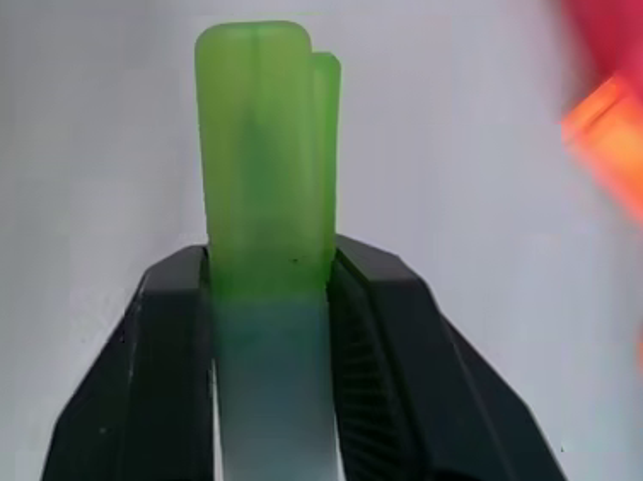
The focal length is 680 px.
[INFO] the light green marker cap span across (cm): 1.7
[INFO] true length of the light green marker cap (cm): 3.4
[INFO] the light green marker cap depth (from camera) (cm): 8.2
